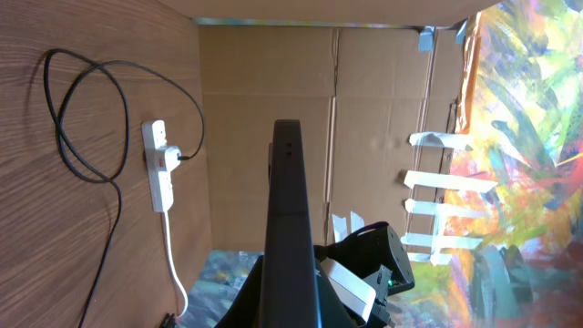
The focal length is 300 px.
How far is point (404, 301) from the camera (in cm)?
121.8
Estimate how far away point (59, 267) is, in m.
0.41
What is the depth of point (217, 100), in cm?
101.1
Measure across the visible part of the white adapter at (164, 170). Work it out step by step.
Real size: about 20.6 cm
Edge pixels: (158, 120), (170, 206)
Size in the image = sqrt((170 - 158)^2 + (206 - 120)^2) = 87 px
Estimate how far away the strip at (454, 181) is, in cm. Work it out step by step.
Real size: about 34.1 cm
Edge pixels: (404, 179), (495, 184)
Size in the image = sqrt((495 - 404)^2 + (184 - 179)^2) = 91 px
Distance from the camera = focal length * real size / size in the image = 300 * 34.1 / 91 = 112.4 cm
